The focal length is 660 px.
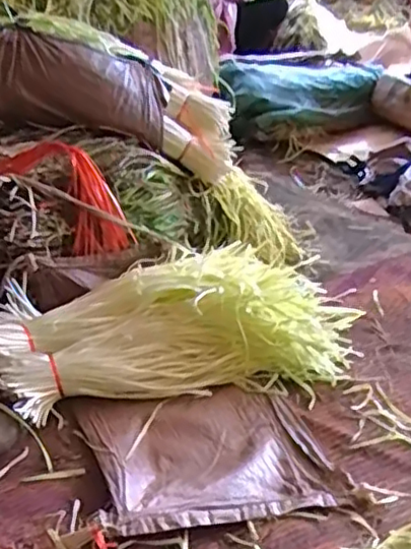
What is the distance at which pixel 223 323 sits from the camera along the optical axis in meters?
1.096

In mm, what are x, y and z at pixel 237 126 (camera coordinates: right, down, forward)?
(102, -472, 2209)

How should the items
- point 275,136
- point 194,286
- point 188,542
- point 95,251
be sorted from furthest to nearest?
point 275,136 > point 95,251 > point 194,286 > point 188,542

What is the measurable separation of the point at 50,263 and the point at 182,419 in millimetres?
395

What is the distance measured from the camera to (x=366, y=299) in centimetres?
136.8

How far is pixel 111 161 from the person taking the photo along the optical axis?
1.276 metres

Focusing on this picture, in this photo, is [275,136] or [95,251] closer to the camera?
[95,251]

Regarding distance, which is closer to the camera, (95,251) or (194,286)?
(194,286)

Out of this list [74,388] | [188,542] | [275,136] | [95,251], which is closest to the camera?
[188,542]

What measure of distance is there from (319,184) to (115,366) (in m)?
1.175

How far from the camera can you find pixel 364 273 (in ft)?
4.827

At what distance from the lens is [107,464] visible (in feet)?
3.032

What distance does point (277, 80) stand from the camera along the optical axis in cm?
230.9

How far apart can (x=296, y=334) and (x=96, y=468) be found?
0.390 meters

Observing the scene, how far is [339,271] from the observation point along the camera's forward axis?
1.497m

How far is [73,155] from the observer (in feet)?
4.068

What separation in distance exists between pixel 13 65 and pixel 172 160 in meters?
0.356

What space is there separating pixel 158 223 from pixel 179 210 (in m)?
0.055

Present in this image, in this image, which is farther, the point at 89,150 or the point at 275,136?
the point at 275,136

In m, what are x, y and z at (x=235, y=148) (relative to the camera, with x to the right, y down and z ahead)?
(0.063, -0.264, 1.453)

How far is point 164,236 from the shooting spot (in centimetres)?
128.8

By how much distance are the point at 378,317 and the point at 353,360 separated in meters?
0.170

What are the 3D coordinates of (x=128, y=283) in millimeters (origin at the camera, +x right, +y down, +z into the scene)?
(-136, 16, 1162)
